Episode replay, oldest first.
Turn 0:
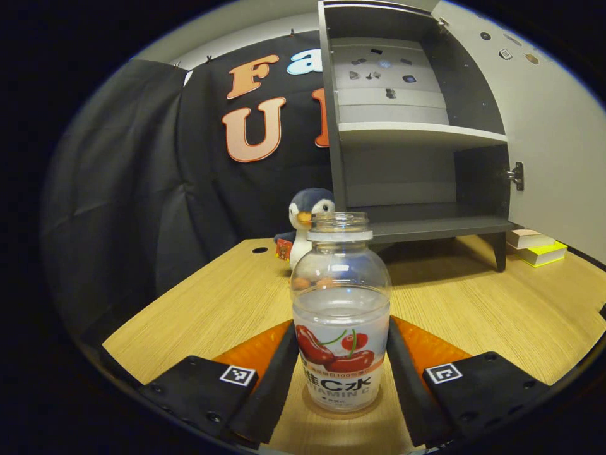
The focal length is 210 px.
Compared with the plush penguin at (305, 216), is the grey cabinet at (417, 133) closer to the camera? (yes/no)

Yes

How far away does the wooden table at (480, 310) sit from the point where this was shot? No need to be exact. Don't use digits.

Eight inches

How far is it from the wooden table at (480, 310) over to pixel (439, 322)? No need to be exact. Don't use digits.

Three inches

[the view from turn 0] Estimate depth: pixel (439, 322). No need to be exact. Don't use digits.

Nine inches

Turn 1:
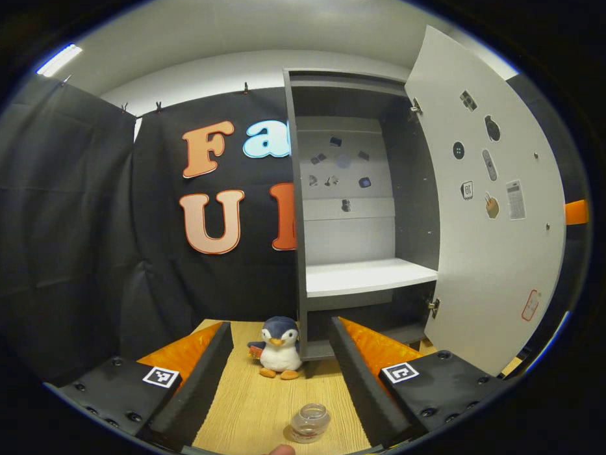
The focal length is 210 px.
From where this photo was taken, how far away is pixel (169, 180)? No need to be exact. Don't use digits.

Thirty-four inches

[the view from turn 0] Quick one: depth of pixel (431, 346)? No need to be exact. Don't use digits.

Three inches

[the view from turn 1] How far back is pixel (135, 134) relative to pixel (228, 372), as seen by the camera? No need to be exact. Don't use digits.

Thirteen inches

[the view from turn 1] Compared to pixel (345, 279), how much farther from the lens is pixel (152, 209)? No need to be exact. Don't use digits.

Thirteen inches

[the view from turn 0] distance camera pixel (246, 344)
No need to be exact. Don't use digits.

Four inches

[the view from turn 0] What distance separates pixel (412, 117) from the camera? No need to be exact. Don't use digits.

Nineteen inches

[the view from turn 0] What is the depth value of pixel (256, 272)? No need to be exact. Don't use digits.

Twenty-two inches

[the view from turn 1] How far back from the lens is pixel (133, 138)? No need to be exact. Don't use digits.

Thirty-one inches

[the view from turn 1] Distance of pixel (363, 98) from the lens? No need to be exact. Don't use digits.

Twenty-one inches

